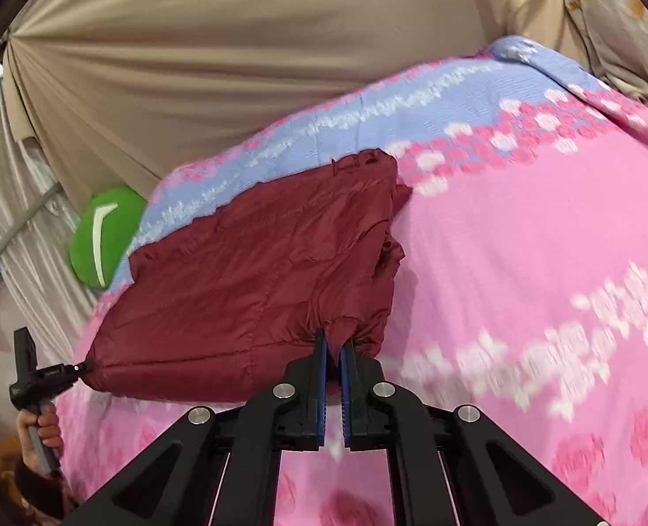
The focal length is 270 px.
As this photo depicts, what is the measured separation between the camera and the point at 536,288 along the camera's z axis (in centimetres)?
16.8

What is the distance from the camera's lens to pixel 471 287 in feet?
0.658

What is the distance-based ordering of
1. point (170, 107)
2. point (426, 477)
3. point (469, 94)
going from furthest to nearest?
1. point (170, 107)
2. point (469, 94)
3. point (426, 477)

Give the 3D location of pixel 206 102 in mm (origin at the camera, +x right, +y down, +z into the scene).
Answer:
(-271, -366, 505)

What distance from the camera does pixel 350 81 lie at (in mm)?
490

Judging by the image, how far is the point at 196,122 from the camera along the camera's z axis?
1.793ft

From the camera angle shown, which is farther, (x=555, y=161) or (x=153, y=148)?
(x=153, y=148)

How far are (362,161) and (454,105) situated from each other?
21.0cm

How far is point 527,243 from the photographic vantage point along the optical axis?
0.194 meters

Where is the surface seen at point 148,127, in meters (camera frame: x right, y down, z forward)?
(-0.454, -0.351, 0.534)

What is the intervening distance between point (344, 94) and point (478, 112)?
30.6cm

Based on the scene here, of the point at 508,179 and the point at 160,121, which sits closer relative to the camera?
the point at 508,179

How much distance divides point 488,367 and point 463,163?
24.3 cm

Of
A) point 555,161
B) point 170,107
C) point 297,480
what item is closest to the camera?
point 297,480

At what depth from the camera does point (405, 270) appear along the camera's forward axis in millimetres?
242

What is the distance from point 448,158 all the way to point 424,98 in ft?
0.588

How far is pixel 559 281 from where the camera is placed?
0.519ft

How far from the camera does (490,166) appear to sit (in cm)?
26.6

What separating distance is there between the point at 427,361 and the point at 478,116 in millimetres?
353

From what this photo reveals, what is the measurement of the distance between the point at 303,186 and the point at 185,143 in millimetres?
480

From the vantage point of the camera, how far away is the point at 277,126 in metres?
0.556

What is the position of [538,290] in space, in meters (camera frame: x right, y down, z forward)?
(0.169, 0.020, 0.166)

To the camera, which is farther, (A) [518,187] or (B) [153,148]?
(B) [153,148]
